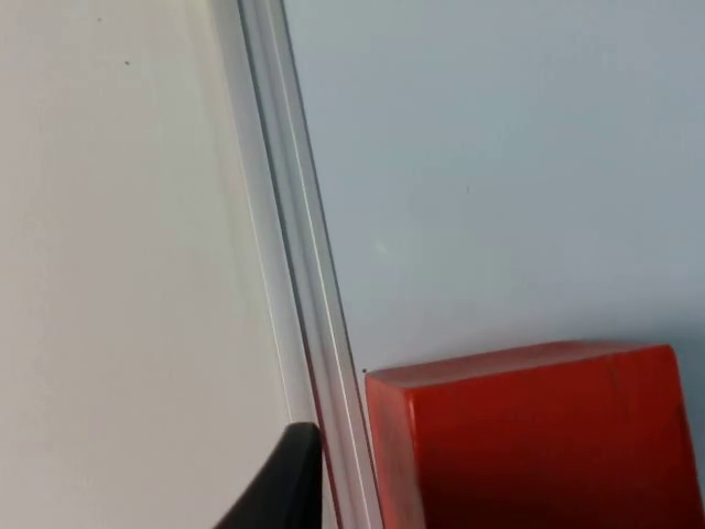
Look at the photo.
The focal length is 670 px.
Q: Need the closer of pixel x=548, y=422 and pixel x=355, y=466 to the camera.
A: Pixel x=548, y=422.
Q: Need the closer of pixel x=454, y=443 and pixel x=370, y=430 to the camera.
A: Pixel x=454, y=443.
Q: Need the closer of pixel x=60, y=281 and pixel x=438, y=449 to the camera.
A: Pixel x=438, y=449.
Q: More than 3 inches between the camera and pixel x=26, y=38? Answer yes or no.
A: Yes.
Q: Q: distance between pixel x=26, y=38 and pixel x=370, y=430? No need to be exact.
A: Around 5 inches.
